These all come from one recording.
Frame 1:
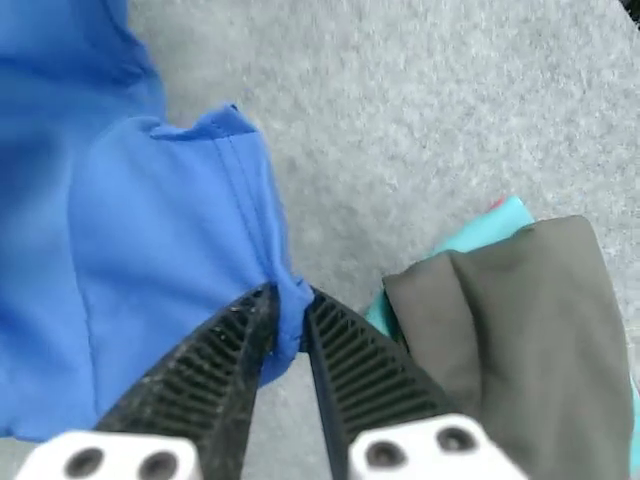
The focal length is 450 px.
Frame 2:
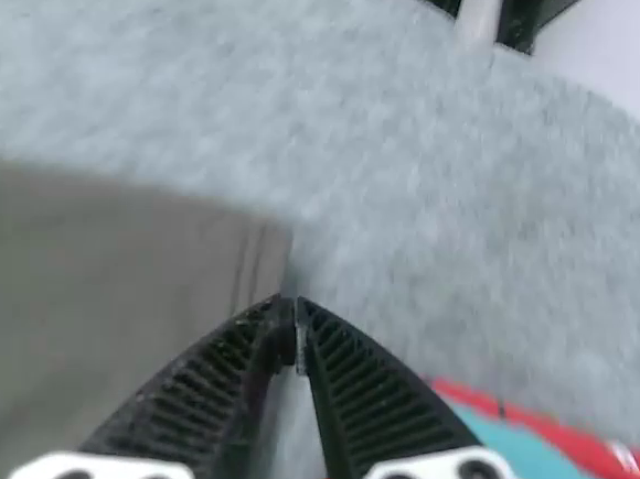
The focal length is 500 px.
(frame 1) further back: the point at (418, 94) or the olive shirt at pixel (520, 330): The point at (418, 94).
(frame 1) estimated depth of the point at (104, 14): 0.196 m.
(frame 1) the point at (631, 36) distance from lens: 0.313 m.
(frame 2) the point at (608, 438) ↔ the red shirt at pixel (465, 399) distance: 0.091 m.
